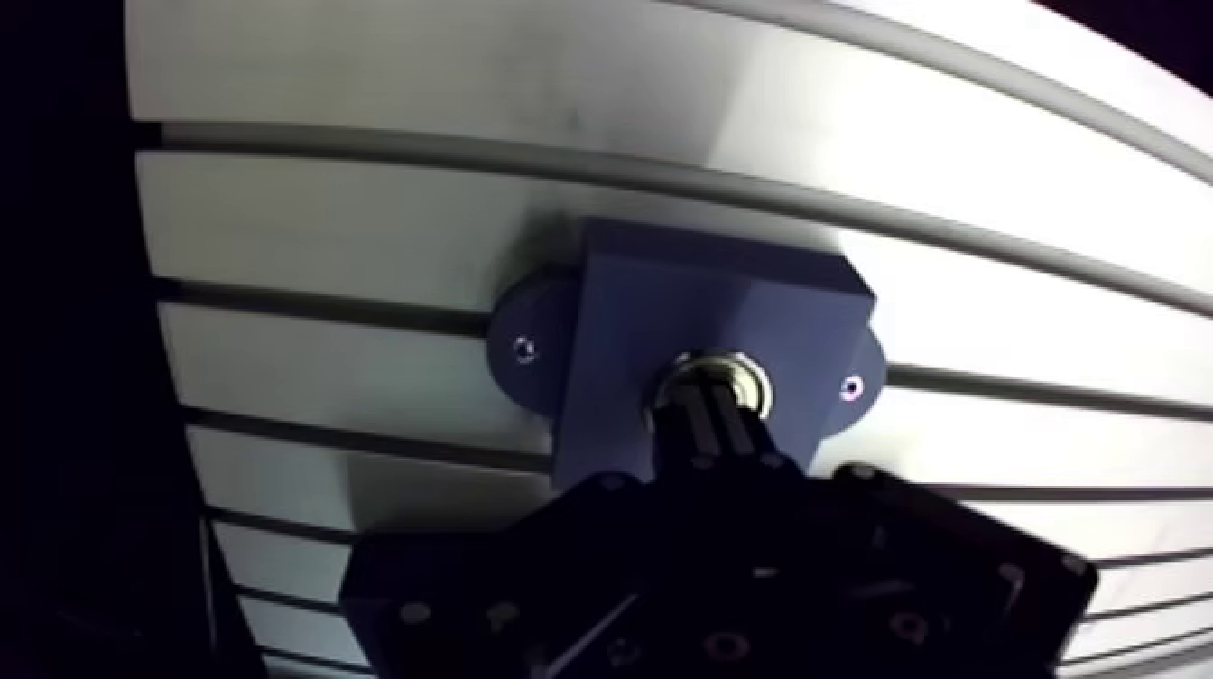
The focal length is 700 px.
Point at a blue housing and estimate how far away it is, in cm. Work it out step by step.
Position in the image: (634, 344)
Edge pixels: (488, 362), (869, 326)
Apparent size = √((869 − 488)² + (362 − 326)²) = 383 px
Real size ≈ 10.3 cm
Depth = focal length × real size / apparent size = 700 × 10.3 / 383 = 18.8 cm
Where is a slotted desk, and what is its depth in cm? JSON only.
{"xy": [361, 197], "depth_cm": 17.5}
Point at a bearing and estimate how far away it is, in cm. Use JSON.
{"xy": [721, 383], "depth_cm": 17.3}
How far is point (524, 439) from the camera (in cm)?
21.9
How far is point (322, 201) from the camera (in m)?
0.17
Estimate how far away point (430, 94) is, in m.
0.16
